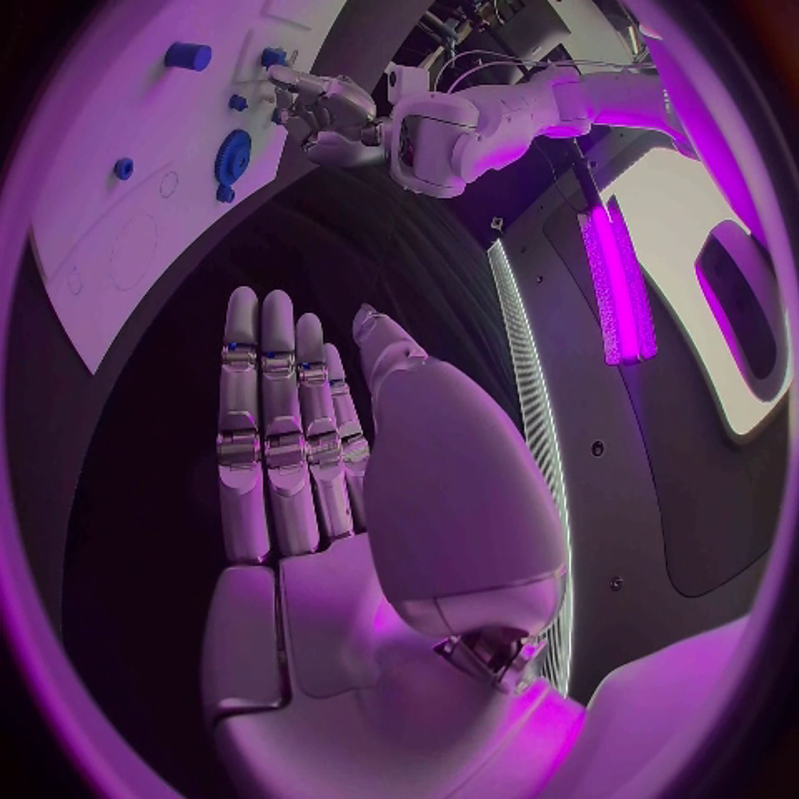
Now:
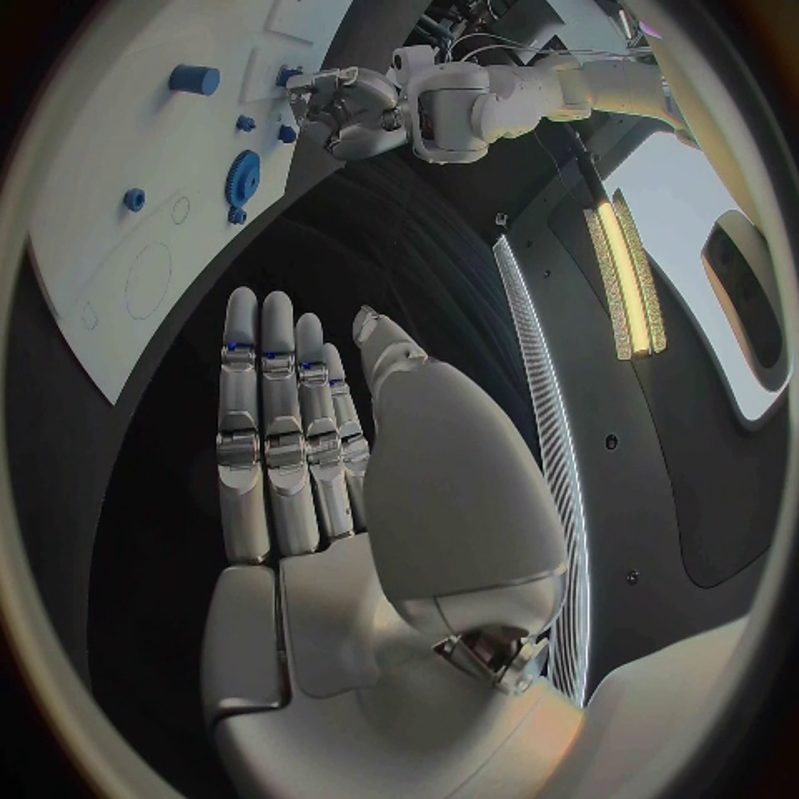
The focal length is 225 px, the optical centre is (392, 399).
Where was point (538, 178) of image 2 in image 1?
[536, 185]
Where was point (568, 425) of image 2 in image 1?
[555, 429]
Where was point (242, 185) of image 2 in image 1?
[231, 164]
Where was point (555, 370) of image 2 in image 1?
[543, 373]
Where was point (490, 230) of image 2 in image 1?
[485, 233]
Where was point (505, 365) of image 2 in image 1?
[494, 367]
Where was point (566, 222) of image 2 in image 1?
[561, 230]
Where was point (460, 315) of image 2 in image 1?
[450, 314]
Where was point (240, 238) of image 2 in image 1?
[228, 218]
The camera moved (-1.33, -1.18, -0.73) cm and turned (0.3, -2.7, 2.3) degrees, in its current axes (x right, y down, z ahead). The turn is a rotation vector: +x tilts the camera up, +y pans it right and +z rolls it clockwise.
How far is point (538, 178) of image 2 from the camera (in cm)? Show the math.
Same point in image 1: (536, 185)
Lens distortion: too large to triangulate
Depth ≈ 179.3 cm
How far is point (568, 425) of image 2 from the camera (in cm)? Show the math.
Same point in image 1: (555, 429)
Lens distortion: too large to triangulate
Depth ≈ 121.0 cm
